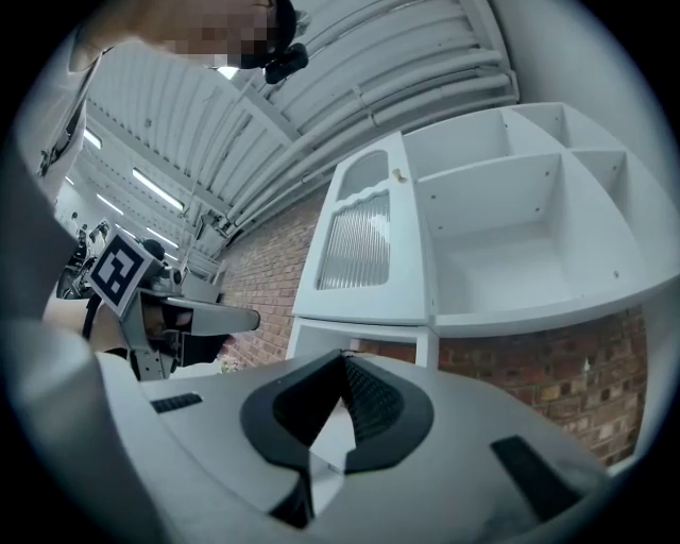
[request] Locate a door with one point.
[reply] (x=356, y=250)
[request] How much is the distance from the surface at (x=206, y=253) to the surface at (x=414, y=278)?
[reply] My estimate is 5336 millimeters.
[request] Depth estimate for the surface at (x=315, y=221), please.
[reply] 1186 millimeters from the camera.
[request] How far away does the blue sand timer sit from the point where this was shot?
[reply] I can't answer that: there isn't a blue sand timer in the photo.
